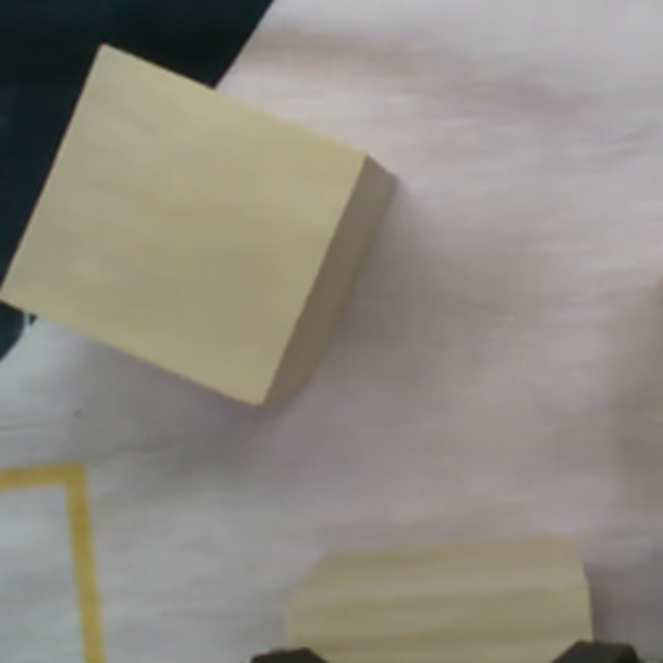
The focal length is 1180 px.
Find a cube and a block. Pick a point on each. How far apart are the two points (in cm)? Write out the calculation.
Cube: pixel (443, 619), depth: about 21.6 cm
Block: pixel (209, 211), depth: about 24.8 cm
Gap in the image plane: about 9.2 cm
Depth gap = 24.8 - 21.6 = 3.2 cm
Distance = sqrt(gap in the image plane^2 + depth gap^2) = sqrt(9.2^2 + 3.2^2) = 9.7 cm
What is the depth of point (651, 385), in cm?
30.1
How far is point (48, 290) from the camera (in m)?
0.250
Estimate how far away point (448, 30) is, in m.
0.299
